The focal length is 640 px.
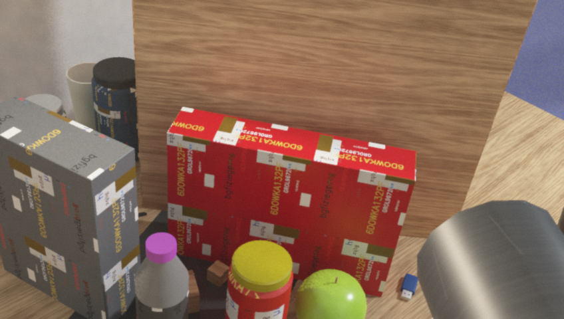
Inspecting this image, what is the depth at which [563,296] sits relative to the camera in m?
0.276

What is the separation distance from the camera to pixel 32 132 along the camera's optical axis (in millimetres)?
646

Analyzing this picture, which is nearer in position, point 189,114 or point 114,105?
point 189,114

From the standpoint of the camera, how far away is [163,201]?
89.1 cm

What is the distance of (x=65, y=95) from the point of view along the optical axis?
1.267 m

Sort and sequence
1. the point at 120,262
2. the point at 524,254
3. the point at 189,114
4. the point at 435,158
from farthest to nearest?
the point at 435,158 → the point at 189,114 → the point at 120,262 → the point at 524,254

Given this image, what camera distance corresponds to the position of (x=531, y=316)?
270 mm

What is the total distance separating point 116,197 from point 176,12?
223 mm

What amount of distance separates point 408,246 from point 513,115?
17.99 inches

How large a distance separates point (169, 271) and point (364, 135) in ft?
1.027

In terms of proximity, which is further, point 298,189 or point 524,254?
point 298,189

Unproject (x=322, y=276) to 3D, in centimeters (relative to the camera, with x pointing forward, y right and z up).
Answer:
(73.3, 4.7, -13.5)

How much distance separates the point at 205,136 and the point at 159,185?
183 mm

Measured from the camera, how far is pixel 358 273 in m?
0.796

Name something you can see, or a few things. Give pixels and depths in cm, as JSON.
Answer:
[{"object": "cube", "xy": [217, 273], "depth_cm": 79.2}, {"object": "jar", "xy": [259, 282], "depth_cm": 65.6}, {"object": "box", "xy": [68, 210], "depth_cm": 64.5}]

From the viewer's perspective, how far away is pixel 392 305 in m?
0.806

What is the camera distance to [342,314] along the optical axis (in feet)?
2.318

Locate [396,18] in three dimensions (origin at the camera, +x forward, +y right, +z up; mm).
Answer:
(710, 127, 158)
